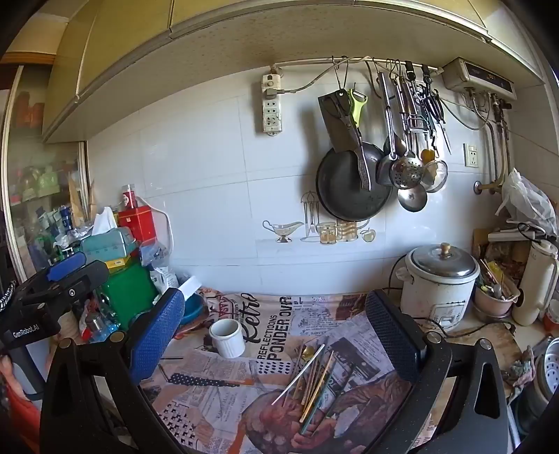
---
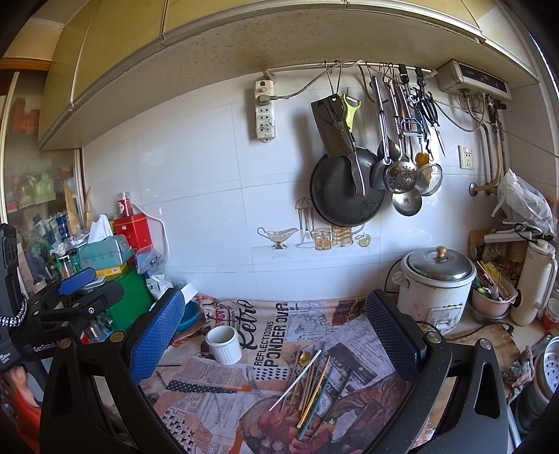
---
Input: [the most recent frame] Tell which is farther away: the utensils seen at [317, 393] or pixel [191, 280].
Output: pixel [191, 280]
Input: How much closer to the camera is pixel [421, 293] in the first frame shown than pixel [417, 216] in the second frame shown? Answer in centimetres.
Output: 14.1 cm
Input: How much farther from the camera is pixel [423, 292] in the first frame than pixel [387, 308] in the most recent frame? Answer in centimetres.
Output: 37.8 cm
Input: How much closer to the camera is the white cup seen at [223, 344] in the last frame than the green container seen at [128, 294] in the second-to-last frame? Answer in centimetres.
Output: 8.1 cm
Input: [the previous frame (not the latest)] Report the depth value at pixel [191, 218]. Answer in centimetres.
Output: 75.6 cm
